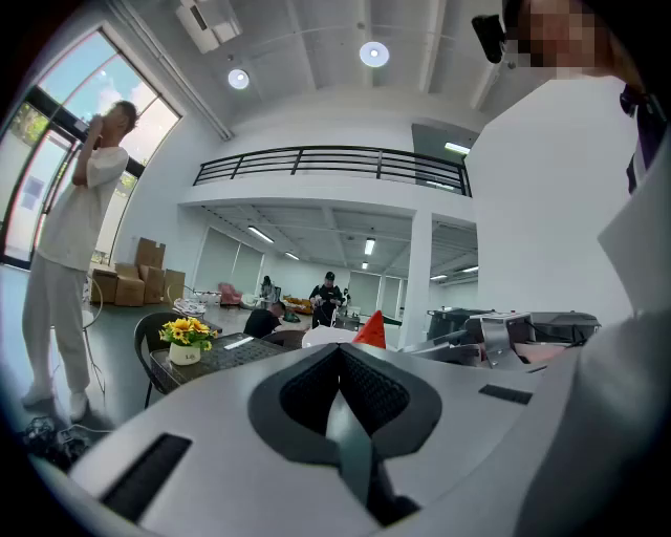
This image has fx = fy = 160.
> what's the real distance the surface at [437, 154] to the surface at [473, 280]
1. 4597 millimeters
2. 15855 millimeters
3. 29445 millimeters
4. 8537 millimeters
1.
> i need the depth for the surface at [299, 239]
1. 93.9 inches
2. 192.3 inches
2.
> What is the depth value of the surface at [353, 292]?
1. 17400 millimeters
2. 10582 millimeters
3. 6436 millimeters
3.
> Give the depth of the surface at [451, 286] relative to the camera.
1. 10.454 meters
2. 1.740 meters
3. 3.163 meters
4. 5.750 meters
4.
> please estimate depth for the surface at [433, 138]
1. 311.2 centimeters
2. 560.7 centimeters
1.
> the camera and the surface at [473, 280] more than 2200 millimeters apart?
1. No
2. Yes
2.
